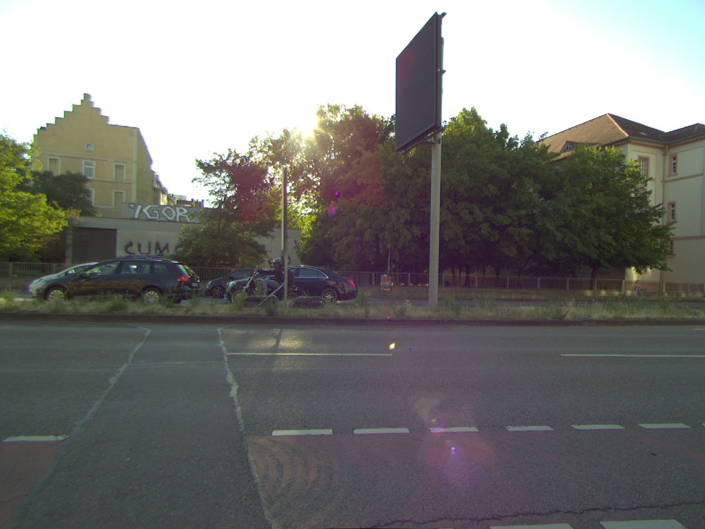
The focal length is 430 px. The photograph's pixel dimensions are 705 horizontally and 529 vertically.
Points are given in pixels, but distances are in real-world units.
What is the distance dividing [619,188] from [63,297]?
32.8 m

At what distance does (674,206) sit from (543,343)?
124 ft

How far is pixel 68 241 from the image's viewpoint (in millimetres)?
34580

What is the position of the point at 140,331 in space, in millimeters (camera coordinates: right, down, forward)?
(-4022, 1217, 8406)

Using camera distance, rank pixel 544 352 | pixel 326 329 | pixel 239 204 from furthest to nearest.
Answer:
pixel 239 204
pixel 326 329
pixel 544 352

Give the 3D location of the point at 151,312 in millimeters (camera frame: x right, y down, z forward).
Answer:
(-4497, 1029, 9921)

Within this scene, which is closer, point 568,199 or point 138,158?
point 568,199

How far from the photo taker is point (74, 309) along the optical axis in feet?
32.4

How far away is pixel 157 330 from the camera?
851 cm

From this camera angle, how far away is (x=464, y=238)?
108 ft

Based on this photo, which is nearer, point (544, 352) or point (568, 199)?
point (544, 352)

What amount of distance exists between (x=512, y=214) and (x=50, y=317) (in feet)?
78.0

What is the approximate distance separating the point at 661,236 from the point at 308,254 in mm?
31025

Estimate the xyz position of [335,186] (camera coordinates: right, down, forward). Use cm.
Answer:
(-136, -599, 3463)

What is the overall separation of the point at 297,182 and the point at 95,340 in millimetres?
43223

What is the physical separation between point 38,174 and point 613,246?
55.0m

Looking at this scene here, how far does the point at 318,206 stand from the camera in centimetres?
4954

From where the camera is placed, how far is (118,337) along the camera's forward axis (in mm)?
7651

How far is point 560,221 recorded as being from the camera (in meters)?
26.6

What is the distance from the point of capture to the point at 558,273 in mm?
36086

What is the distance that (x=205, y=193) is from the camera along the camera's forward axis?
96.8 ft

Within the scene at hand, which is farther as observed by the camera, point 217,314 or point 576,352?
point 217,314

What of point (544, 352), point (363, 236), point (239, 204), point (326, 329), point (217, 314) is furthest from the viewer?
point (239, 204)
